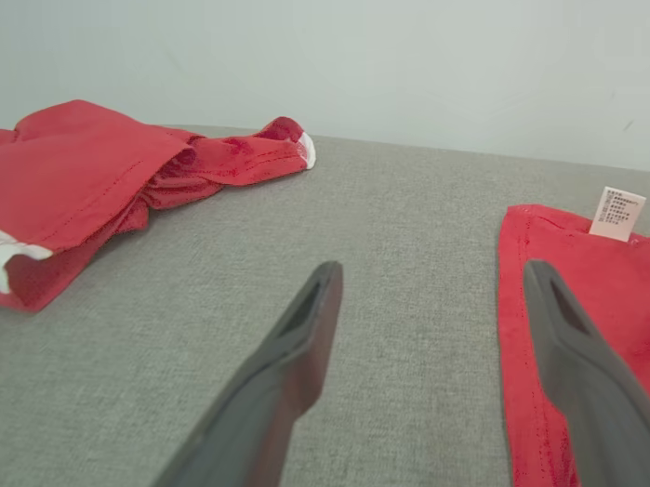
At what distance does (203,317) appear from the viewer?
0.784 ft

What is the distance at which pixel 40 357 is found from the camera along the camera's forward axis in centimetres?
23.0

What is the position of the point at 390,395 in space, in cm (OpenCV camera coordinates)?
(2.8, 6.6, 19.0)

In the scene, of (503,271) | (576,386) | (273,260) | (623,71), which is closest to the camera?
(576,386)

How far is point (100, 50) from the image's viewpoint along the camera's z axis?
644mm

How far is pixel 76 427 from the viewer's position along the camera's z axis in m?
0.20

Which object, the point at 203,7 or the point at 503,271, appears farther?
the point at 203,7

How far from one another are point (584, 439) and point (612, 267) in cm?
21.1

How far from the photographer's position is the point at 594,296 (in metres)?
0.22

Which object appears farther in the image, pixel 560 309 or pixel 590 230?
pixel 590 230

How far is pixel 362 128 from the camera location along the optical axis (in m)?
0.61

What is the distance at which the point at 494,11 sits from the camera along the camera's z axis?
50.2 centimetres

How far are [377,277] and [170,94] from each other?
509 mm

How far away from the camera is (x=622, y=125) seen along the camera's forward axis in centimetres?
52.3

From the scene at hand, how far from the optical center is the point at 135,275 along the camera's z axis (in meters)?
0.27

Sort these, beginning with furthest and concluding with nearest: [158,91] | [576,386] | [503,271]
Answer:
1. [158,91]
2. [503,271]
3. [576,386]

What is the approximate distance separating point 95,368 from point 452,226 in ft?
0.68

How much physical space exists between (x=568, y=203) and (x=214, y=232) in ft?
0.83

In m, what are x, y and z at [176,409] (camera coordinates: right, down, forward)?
(-0.060, 0.069, 0.199)

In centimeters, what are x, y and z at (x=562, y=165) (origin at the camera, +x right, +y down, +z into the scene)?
(22.0, -7.4, 38.7)

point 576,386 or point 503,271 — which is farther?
point 503,271

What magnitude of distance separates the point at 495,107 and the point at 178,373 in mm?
502

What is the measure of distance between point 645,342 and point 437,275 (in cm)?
11.3
